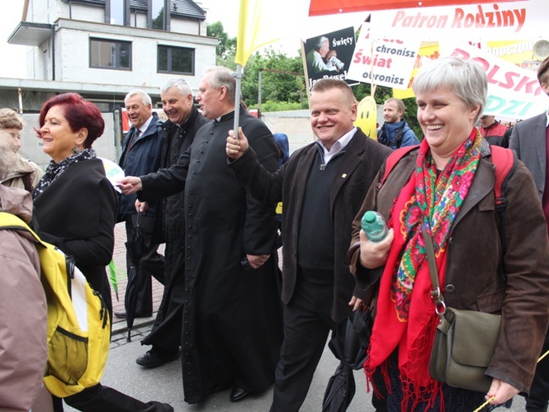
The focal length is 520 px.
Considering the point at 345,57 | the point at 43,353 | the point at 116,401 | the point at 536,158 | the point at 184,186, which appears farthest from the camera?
the point at 345,57

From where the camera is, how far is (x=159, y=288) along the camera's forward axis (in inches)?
240

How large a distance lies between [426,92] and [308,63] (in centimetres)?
640

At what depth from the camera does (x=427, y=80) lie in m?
1.90

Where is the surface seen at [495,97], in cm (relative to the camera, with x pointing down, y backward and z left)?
(-95, -456, -194)

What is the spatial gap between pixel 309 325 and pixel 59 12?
101 ft

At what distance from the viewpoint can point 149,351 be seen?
4.13 metres

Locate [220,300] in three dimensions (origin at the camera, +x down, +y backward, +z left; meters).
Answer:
(0.62, -3.48, 0.36)

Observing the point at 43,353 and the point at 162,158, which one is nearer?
the point at 43,353

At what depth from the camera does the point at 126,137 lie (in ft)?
17.0

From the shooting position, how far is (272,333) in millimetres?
3757

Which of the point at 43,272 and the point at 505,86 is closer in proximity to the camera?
the point at 43,272

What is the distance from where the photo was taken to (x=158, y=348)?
407 centimetres

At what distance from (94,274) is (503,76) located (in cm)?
374

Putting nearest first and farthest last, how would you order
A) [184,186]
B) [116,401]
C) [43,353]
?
[43,353], [116,401], [184,186]

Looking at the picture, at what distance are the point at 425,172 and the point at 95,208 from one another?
5.70 ft

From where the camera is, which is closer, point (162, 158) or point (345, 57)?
point (162, 158)

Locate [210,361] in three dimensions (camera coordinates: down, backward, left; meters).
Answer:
(1.06, -3.59, 0.44)

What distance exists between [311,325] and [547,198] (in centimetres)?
165

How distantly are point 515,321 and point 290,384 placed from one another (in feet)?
4.76

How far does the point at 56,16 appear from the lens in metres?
29.0

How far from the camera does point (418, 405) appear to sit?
2015 mm

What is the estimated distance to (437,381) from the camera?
189cm
